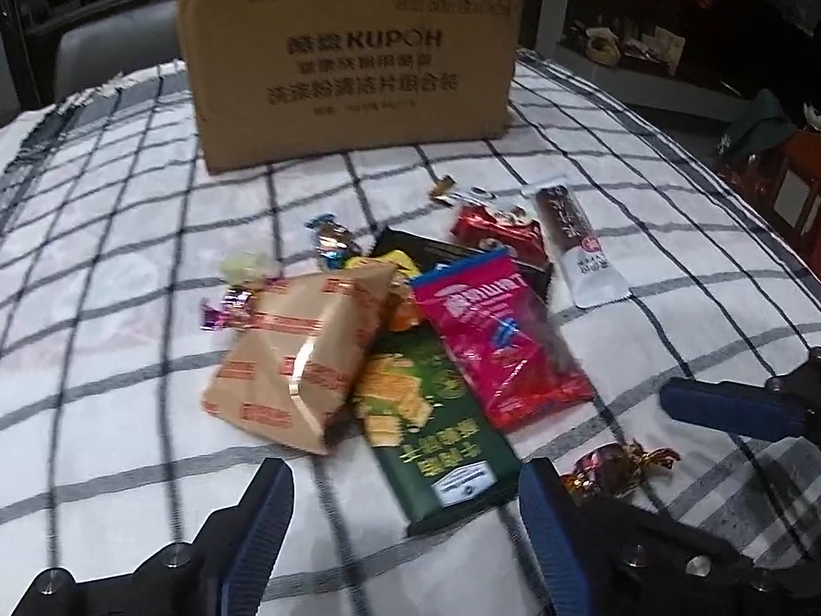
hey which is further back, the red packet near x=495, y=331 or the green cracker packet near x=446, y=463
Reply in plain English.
I'd go with the red packet.
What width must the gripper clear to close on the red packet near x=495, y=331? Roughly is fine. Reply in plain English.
About 5 cm, judging by the image.
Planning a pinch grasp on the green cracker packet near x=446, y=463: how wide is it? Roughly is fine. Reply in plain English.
Something like 4 cm.
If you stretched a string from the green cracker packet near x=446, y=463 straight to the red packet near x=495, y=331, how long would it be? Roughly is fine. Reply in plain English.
That's roughly 6 cm.
